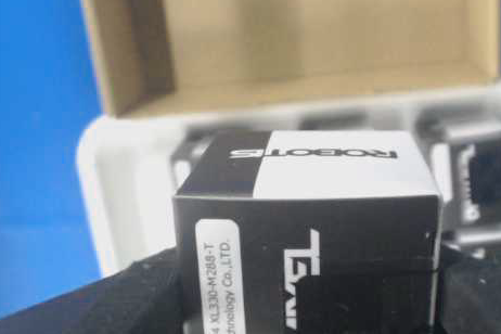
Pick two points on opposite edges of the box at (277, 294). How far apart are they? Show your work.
True size ~ 4.4 cm
Edge pixels: (184, 294), (434, 294)
Apparent size = 434 - 184 = 250 px
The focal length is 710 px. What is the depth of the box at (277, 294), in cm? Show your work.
Distance from the camera = focal length * true size / apparent size = 710 * 4.4 / 250 = 12.5 cm
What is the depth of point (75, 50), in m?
0.453
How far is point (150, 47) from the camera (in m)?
0.451
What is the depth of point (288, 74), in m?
0.454
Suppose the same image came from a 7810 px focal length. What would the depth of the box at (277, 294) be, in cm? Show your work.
Distance from the camera = focal length * true size / apparent size = 7810 * 4.4 / 250 = 137.5 cm
